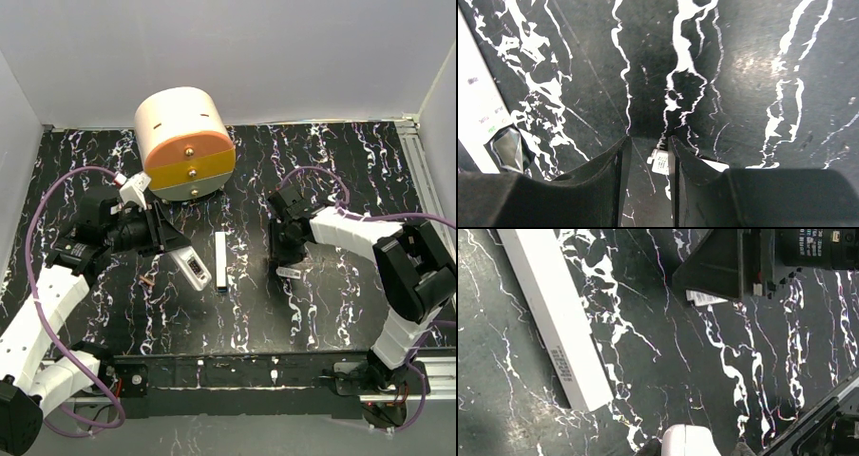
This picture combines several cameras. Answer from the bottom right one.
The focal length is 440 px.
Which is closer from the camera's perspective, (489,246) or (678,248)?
(489,246)

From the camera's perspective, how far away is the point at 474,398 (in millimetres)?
292

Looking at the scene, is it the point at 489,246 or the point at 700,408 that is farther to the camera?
the point at 700,408

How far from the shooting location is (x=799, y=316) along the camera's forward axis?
1.776 ft

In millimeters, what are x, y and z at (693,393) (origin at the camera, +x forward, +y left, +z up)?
(416, -35, -49)

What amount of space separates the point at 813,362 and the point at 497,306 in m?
0.403

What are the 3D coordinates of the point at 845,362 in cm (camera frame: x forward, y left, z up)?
(61.7, -27.6, -2.8)

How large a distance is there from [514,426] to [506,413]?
1.0 centimetres

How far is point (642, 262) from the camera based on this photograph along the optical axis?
38.6 cm

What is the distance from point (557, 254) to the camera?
30.5 centimetres

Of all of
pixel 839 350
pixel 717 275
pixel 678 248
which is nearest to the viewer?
pixel 717 275

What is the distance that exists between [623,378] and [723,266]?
122 millimetres

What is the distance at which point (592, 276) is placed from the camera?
0.353 m

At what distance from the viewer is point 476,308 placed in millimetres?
297

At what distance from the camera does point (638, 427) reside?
1.223 ft

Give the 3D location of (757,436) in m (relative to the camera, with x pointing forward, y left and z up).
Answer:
(0.478, -0.114, -0.107)

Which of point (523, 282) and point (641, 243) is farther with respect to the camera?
point (641, 243)

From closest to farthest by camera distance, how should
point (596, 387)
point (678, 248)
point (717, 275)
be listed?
point (596, 387) → point (717, 275) → point (678, 248)

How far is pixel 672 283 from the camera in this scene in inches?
16.02

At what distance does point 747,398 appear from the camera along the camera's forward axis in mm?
470

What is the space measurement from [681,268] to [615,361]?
0.097 m

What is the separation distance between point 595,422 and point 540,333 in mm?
81

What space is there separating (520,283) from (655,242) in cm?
13.4
